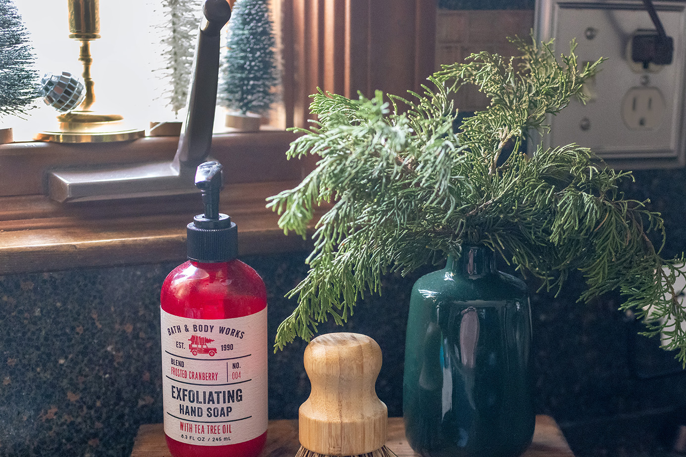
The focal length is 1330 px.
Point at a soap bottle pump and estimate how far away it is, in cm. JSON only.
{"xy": [214, 342], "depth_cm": 76.3}
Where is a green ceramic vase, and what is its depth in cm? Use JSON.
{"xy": [468, 365], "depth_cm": 77.3}
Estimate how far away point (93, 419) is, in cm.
84.7
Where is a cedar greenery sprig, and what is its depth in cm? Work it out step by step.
Pixel: (471, 196)
Endpoints: (268, 199), (660, 217)
Apparent size = sqrt((660 - 268)^2 + (217 - 199)^2) = 392 px
Real size: about 22.5 cm
Distance from the camera = focal length * real size / apparent size = 1330 * 22.5 / 392 = 76.3 cm
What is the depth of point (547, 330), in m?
0.972
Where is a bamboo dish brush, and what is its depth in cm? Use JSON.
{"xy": [343, 425], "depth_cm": 74.6}
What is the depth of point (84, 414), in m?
0.843
